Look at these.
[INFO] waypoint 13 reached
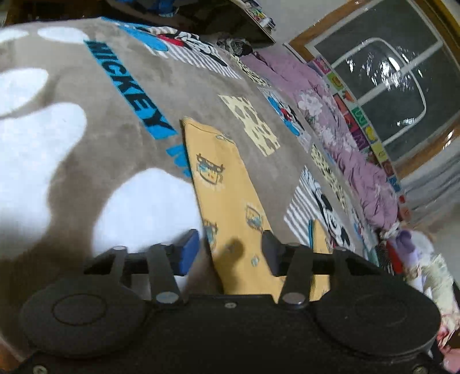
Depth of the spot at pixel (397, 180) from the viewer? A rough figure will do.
roughly 1.4 metres

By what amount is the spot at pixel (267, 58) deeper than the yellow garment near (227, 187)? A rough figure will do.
roughly 1.2 metres

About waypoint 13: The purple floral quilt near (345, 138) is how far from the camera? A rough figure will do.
roughly 1.4 metres

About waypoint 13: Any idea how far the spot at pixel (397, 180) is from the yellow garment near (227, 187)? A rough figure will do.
roughly 1.9 metres

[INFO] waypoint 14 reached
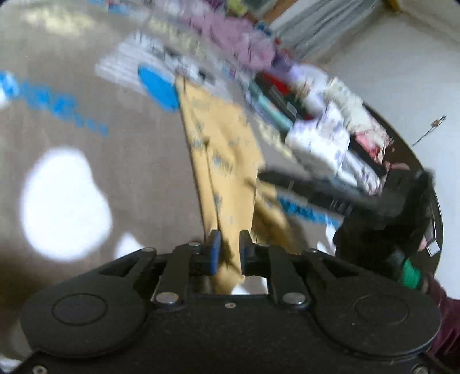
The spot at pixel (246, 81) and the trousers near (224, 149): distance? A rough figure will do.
roughly 0.8 metres

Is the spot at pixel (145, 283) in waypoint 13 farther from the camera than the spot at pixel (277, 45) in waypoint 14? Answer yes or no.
no

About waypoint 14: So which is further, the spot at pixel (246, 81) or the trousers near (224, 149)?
the spot at pixel (246, 81)

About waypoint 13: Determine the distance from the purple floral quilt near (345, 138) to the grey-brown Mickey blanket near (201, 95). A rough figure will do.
roughly 1.4 metres

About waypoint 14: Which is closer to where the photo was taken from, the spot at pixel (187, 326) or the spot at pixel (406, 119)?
the spot at pixel (187, 326)

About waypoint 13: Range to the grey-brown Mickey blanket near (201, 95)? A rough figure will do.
roughly 0.3 metres

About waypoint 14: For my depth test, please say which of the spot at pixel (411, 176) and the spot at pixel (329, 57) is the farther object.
the spot at pixel (329, 57)

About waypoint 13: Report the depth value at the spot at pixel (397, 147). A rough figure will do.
roughly 1.4 metres

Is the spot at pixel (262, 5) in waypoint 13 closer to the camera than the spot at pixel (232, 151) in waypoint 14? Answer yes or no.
no

